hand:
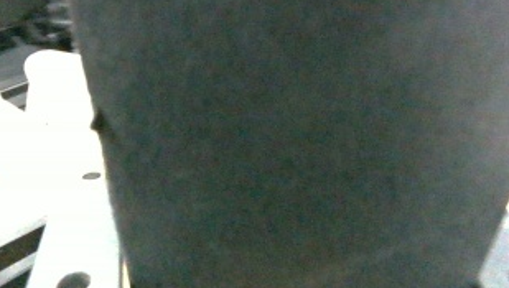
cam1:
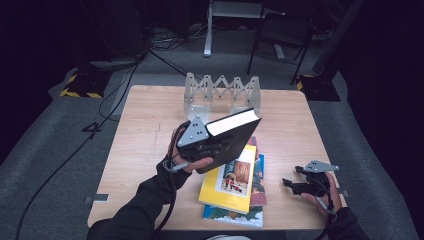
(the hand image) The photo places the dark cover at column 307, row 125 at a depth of 4.7 cm.
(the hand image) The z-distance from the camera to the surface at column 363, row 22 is 4.1 cm.
